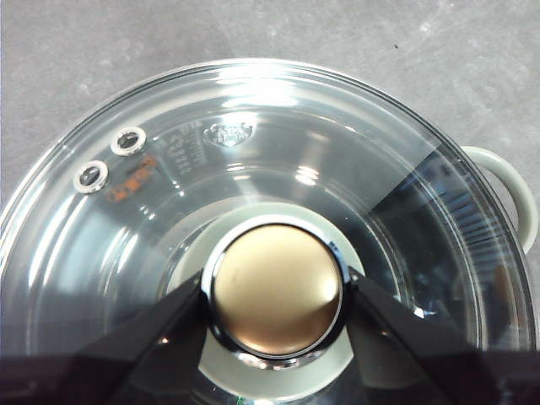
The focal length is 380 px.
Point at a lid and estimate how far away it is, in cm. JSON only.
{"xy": [213, 139], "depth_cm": 18.2}
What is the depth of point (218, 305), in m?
0.108
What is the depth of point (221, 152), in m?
0.185
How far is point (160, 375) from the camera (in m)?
0.085
